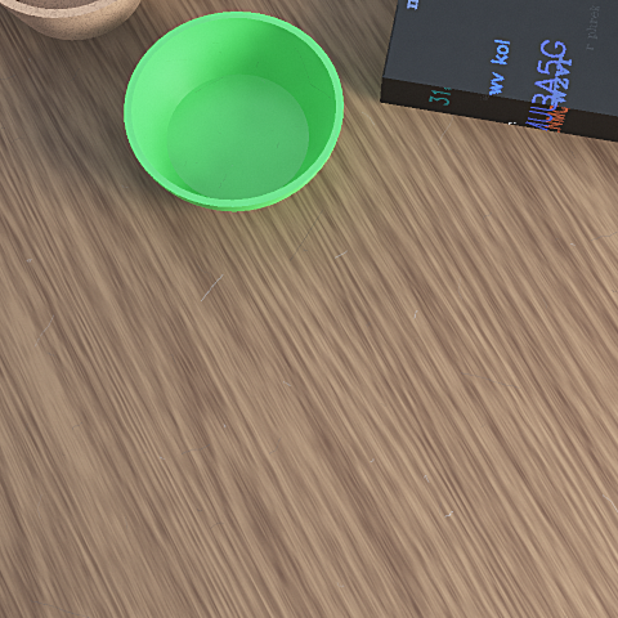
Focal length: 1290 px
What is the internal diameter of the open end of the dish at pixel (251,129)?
7cm
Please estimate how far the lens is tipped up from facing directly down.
20 deg
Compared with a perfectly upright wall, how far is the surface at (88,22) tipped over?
17 deg
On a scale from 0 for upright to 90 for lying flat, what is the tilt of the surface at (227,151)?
90 deg
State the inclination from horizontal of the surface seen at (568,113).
89 deg
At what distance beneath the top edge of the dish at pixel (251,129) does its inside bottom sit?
2cm
